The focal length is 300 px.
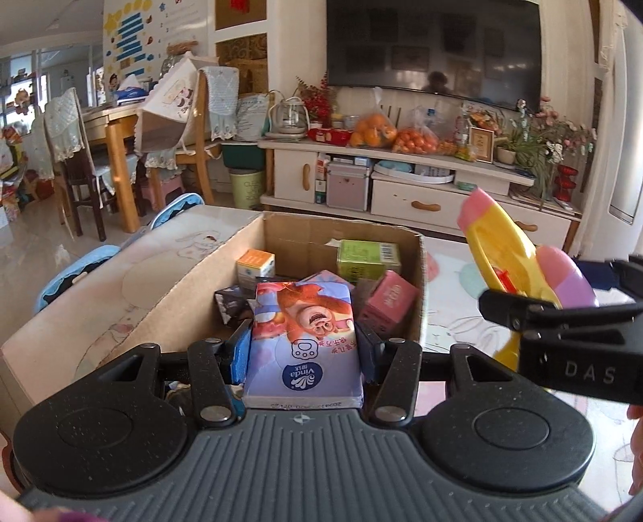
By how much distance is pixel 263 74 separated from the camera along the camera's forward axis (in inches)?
56.79

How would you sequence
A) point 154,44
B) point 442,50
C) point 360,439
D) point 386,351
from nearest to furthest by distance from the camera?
point 360,439
point 386,351
point 442,50
point 154,44

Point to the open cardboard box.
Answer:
[193,277]

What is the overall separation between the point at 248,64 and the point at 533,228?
177.8cm

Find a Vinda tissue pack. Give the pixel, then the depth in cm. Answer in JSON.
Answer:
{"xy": [304, 341], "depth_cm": 12.1}

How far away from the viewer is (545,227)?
41.32 inches

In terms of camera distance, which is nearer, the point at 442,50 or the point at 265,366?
the point at 265,366

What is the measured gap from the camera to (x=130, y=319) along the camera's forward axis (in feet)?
1.027

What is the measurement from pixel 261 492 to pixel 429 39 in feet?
5.304

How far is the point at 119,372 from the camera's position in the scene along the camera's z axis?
75 mm

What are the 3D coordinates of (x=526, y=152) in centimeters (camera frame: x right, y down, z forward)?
(112.0, -58.4, 112.3)

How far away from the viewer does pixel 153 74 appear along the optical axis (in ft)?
5.170

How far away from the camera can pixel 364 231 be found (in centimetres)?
32.0

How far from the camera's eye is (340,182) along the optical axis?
1361mm

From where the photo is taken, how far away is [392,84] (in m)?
1.217

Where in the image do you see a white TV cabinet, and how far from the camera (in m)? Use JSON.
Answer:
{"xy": [402, 189], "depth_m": 1.282}

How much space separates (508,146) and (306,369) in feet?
5.463

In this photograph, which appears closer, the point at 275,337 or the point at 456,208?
the point at 275,337

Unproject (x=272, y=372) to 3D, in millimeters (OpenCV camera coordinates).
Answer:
(-14, 42, 113)

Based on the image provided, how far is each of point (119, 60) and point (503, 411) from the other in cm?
274.2
